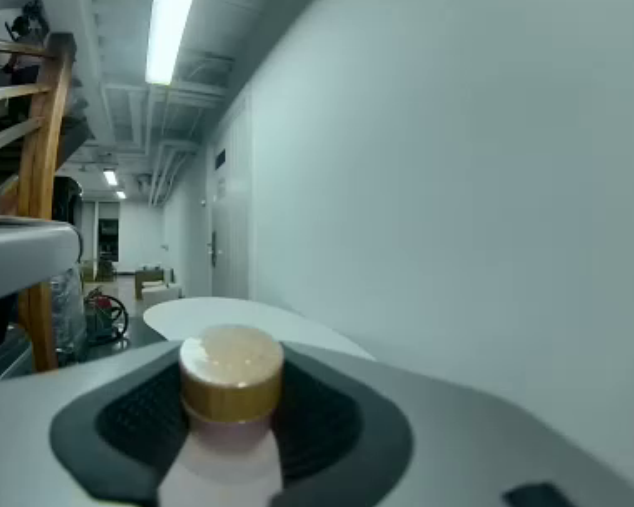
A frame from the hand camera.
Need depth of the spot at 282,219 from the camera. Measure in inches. ~30.3 in.
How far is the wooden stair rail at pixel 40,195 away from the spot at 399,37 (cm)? ~103.1 cm.
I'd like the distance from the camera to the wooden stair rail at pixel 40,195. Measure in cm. ~45.5 cm.
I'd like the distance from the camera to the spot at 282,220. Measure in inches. ~30.4 in.
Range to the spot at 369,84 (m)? ~0.460 m.
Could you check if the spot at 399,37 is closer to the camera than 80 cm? Yes.
